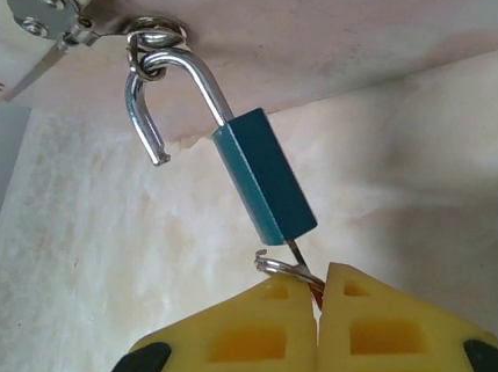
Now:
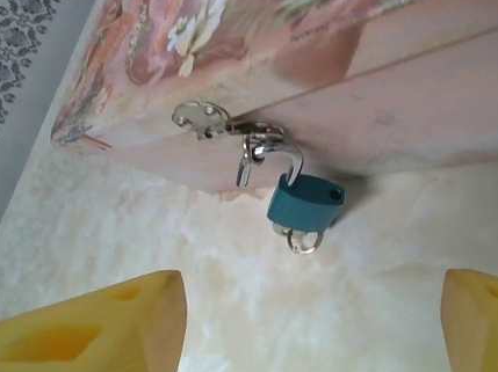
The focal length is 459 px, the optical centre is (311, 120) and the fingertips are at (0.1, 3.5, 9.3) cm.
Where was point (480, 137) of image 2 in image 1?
[464, 3]
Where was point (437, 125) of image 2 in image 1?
out of view
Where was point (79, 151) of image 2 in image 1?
out of view
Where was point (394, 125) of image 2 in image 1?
out of view
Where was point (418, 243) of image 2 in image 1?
[390, 182]
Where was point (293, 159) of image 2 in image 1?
[192, 69]
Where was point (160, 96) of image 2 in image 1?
out of view
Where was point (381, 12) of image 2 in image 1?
out of view
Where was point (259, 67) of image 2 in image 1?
out of view
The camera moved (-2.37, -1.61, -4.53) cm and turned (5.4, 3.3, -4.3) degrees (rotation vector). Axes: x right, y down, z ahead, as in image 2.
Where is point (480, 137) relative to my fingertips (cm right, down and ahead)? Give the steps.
In image 1: (464, 3)
Lens distortion: small
Corrected for the turn = (464, 3) rotated by (-5.4, -3.3, 4.3) degrees = (439, 60)
Shift in y = 60 − 137 = -77 px
Pixels from centre = 60 − 120 = -60 px
Depth = (focal length × move down − pixels from centre × move ahead) / shift = (459 × (-1.61) − (-60) × (-4.53)) / (-77) = (-738.99 − 271.8) / (-77) = -1010.79 / (-77) = 13.1 cm
Right of the camera = (x − centre x) × depth / focal length = (480 − 311) × 13.1 / 459 = 4.8 cm
Down from the camera = (y − centre y) × depth / focal length = (137 − 120) × 13.1 / 459 = 0.5 cm
Offset = (right, down, depth) − fingertips = (4.8, 0.5, 13.1) − (0.1, 3.5, 9.3) = (4.7, -3.0, 3.8) cm
Would the fingertips close on that exact spot? no
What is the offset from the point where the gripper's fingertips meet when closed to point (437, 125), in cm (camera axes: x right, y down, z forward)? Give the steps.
In image 1: out of view, so can't triangulate
Depth by eye ≈ 12.5 cm
Right of the camera = (x − centre x) × depth / focal length = (437 − 311) × 12.5 / 459 = 3.4 cm
Down from the camera = (y − centre y) × depth / focal length = (125 − 120) × 12.5 / 459 = 0.1 cm
Offset = (right, down, depth) − fingertips = (3.4, 0.1, 12.5) − (0.1, 3.5, 9.3) = (3.3, -3.4, 3.2) cm
Would the fingertips close on that exact spot? no
